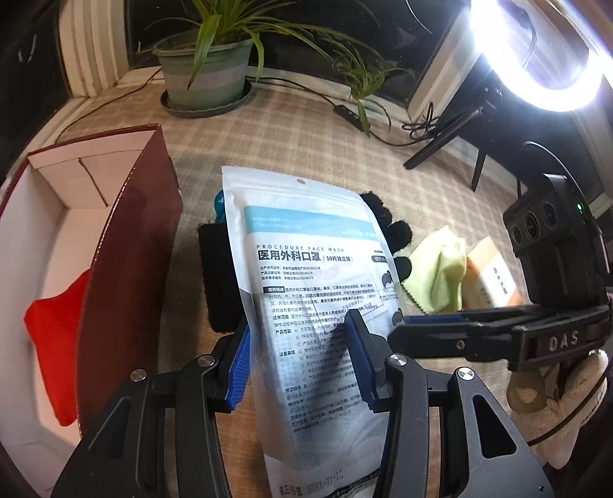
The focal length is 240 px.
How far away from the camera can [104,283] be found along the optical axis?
0.289 ft

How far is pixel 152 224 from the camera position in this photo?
0.146 m

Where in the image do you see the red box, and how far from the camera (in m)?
[126, 244], 0.110 m

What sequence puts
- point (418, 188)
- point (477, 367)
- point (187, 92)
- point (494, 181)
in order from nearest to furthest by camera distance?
point (477, 367) → point (187, 92) → point (418, 188) → point (494, 181)

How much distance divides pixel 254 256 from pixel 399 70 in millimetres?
450

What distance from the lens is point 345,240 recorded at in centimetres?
15.4

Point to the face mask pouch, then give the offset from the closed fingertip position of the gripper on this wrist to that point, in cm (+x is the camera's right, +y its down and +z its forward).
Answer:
[306,275], offset (0.3, -2.4, -0.5)

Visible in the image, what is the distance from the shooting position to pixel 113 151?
0.433ft

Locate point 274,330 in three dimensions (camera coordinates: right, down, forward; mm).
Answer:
(-13, 35, 105)

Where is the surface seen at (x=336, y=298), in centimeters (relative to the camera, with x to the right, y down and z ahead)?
(1.9, 2.4, 12.9)

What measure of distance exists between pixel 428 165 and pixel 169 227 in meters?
0.394

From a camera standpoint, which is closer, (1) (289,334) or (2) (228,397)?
(2) (228,397)

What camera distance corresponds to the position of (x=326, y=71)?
349mm

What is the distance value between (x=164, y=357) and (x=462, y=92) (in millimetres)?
557

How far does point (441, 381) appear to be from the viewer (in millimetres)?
65

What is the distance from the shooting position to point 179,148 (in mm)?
250

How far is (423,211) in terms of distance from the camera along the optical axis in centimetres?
28.7

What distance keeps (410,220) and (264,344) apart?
245 mm
